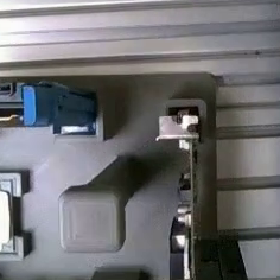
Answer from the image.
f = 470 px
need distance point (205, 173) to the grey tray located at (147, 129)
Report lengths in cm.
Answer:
Around 5.5 centimeters
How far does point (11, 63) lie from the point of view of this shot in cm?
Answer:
Around 36.3 centimeters
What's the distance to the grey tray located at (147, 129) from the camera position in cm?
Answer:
Around 35.2 centimeters
